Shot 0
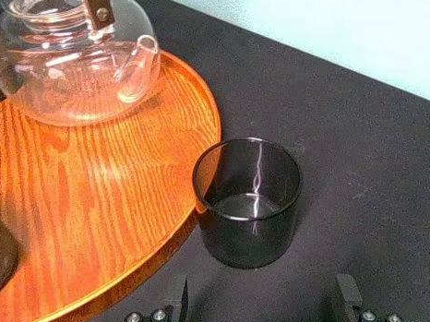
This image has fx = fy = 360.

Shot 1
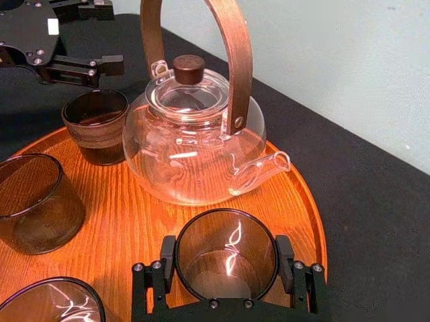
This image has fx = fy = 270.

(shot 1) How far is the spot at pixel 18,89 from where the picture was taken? 42.3 centimetres
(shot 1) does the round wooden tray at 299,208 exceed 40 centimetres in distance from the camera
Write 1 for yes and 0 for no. 0
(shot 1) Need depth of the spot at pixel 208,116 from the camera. 21.5 centimetres
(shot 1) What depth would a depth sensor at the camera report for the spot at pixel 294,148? 32.6 centimetres
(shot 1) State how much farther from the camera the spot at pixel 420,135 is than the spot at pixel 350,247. 5.7 centimetres
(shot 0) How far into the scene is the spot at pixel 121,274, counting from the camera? 21.6 centimetres
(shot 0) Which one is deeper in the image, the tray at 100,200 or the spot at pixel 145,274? The tray at 100,200
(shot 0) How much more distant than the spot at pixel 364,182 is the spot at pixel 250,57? 13.3 centimetres
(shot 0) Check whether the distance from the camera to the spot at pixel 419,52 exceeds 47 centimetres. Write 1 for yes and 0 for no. 0
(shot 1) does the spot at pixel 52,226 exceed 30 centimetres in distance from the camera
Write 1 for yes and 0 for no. 0
